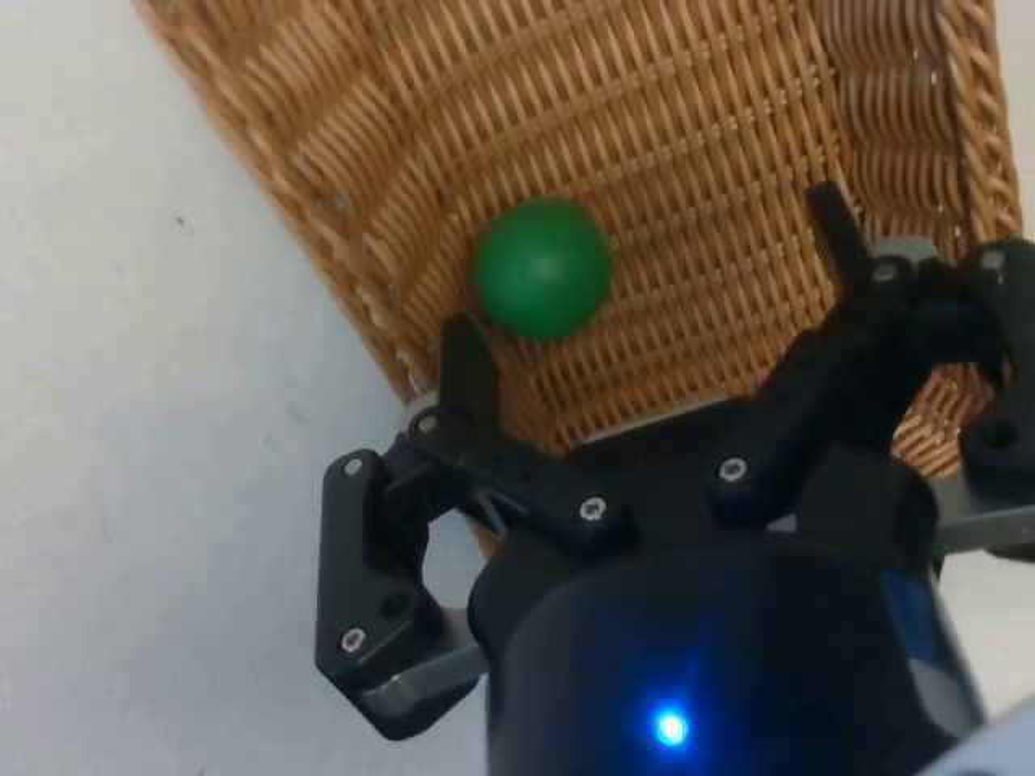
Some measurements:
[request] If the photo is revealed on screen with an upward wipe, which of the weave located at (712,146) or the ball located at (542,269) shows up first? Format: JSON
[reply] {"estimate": "the ball"}
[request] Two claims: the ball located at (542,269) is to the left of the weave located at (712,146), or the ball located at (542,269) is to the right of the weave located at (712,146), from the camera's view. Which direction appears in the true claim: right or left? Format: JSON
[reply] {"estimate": "left"}
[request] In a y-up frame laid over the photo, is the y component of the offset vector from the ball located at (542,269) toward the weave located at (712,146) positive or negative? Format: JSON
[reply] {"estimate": "positive"}
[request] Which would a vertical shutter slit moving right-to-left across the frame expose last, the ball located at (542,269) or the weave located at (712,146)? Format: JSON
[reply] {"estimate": "the ball"}
